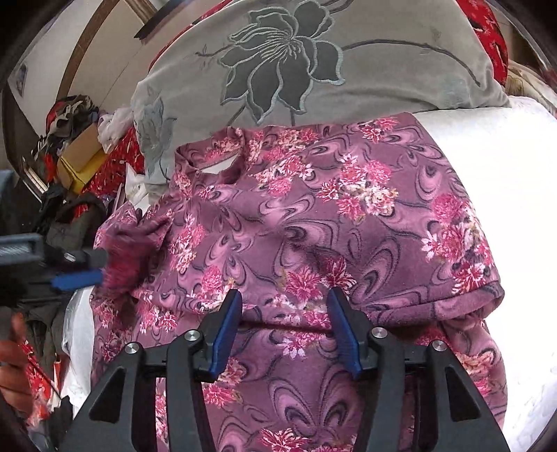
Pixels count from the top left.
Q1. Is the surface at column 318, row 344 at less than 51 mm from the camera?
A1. No.

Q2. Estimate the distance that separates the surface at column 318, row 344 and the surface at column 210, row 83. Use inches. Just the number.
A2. 12.4

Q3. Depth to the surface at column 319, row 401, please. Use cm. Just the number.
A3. 8.2

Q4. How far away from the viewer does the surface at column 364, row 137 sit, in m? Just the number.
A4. 0.162

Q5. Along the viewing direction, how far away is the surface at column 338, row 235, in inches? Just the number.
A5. 4.9

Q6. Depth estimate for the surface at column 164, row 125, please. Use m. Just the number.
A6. 0.282

